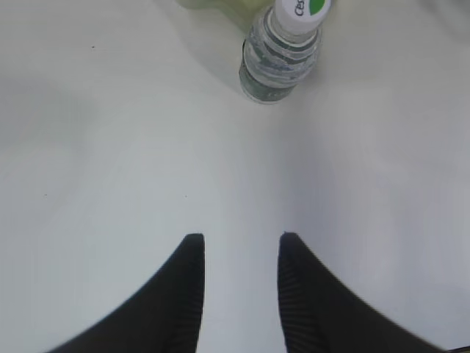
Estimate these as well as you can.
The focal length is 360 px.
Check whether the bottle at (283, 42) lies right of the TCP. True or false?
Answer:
True
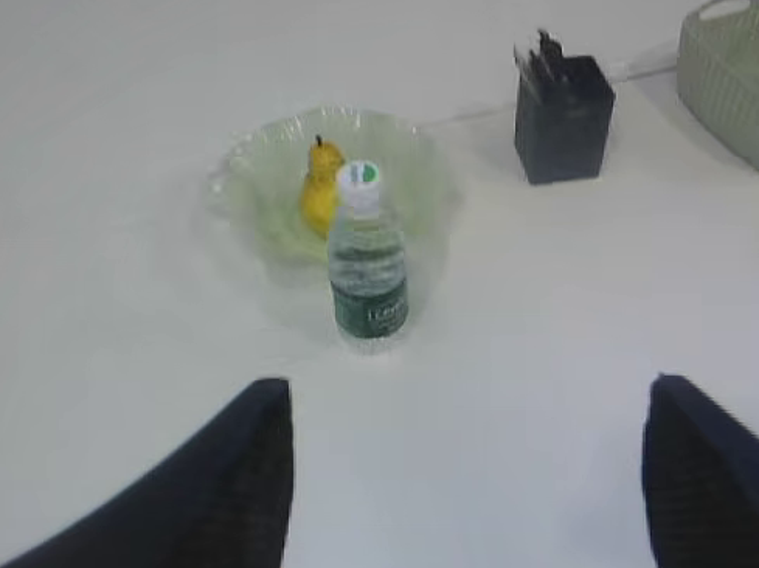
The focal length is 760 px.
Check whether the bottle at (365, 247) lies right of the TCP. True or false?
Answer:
False
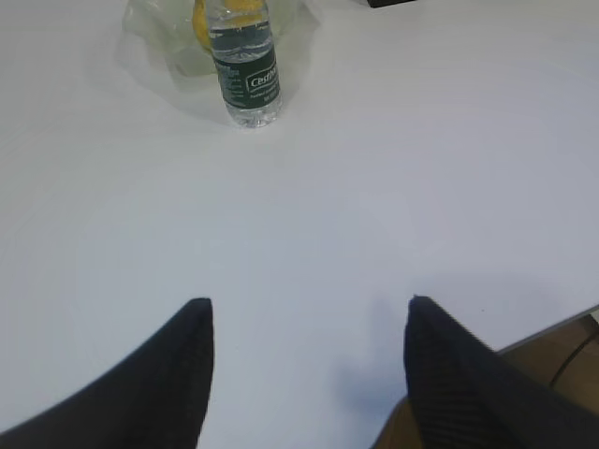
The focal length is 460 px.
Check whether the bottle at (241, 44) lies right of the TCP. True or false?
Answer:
False
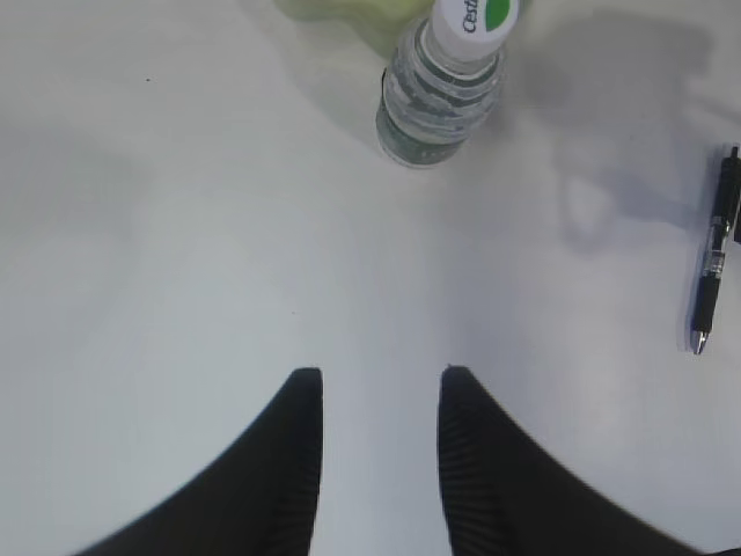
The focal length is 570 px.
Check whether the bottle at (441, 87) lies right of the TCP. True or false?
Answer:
True
